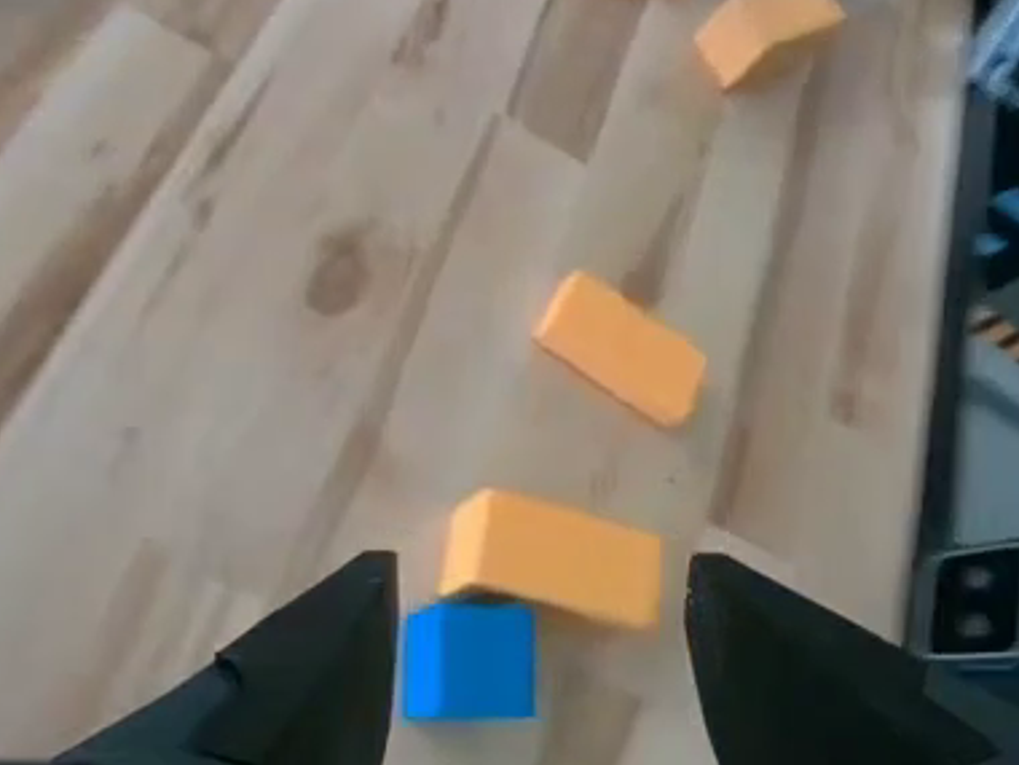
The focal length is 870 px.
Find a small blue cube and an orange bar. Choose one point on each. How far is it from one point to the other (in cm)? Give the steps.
Small blue cube: at (470, 664), depth ≈ 23.8 cm
Orange bar: at (551, 551), depth ≈ 25.6 cm
Difference in the image plane ≈ 3.7 cm
Depth difference = 25.6 - 23.8 = 1.8 cm
Total distance = √(difference in the image plane² + depth difference²) = √(3.7² + 1.8²) = 4.1 cm
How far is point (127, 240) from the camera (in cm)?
26.8
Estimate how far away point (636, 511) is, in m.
0.306
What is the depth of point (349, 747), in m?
0.078
